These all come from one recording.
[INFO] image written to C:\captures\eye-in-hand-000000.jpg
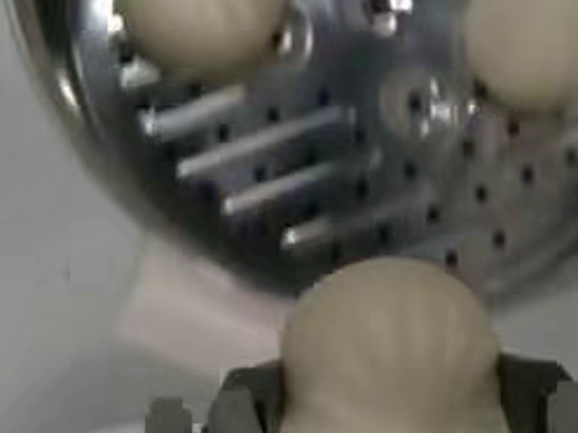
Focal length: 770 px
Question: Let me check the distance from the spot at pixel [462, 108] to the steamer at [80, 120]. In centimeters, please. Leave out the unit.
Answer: 17.0

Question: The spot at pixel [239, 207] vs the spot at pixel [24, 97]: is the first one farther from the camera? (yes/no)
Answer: No

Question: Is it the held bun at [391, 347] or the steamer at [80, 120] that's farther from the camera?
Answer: steamer

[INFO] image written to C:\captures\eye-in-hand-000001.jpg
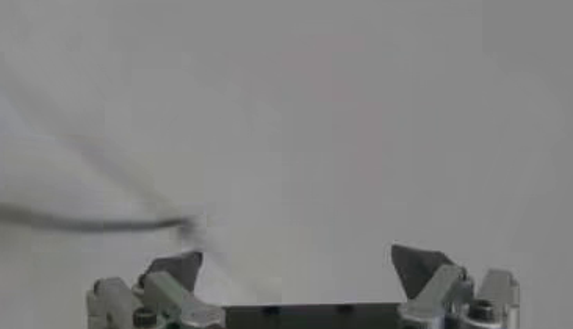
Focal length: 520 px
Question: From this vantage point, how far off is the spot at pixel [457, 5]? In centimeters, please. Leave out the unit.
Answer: 32.6

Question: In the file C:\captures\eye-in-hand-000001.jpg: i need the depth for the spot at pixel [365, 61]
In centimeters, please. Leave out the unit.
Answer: 37.1

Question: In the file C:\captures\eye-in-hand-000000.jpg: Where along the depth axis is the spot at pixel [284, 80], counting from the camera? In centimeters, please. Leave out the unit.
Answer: 35.7

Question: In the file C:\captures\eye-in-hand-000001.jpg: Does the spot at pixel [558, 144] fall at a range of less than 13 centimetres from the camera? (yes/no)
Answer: No

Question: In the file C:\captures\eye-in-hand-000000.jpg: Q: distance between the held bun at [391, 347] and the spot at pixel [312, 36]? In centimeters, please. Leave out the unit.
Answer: 18.0

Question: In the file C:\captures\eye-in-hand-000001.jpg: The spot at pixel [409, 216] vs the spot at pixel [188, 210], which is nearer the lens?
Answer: spot at pixel [409, 216]

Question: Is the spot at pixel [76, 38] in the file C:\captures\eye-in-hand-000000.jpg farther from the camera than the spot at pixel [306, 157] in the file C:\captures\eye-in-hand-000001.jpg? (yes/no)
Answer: No

